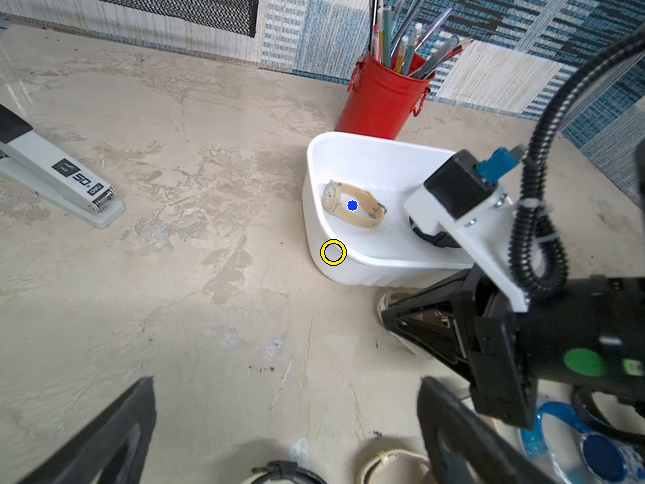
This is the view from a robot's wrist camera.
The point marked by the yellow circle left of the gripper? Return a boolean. False
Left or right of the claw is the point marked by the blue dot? Right.
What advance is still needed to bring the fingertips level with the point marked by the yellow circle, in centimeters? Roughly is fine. 14 cm.
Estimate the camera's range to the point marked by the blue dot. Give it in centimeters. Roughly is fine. 33 cm.
